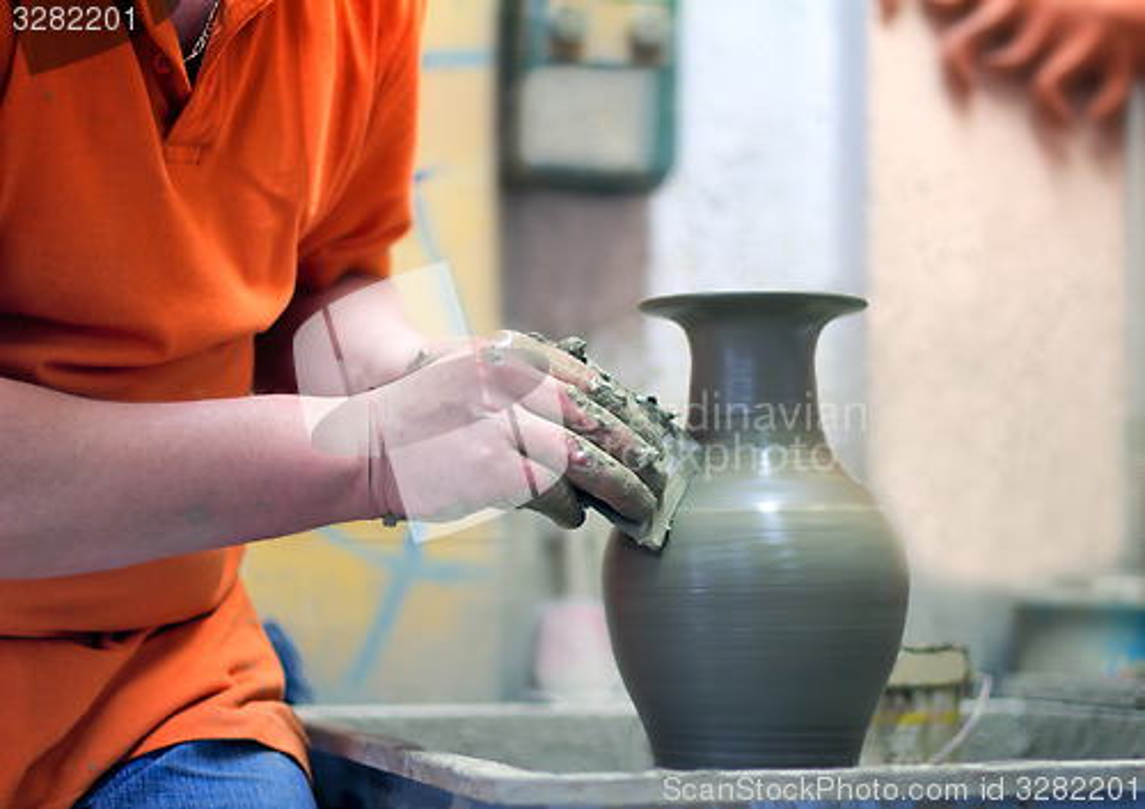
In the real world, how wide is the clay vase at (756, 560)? 0.16 metres
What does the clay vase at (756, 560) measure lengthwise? 0.26 metres
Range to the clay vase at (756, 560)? 1.08 metres
